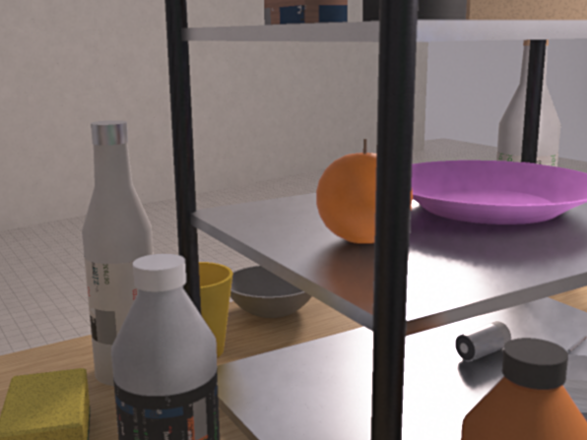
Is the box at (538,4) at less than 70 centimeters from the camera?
Yes
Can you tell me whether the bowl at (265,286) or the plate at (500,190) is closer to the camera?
That's the plate.
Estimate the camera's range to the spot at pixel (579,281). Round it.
42 centimeters.
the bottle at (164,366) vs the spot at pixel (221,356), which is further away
The farther one is the spot at pixel (221,356).
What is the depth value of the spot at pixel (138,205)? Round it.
60 centimeters or so.
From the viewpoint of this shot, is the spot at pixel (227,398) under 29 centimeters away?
No
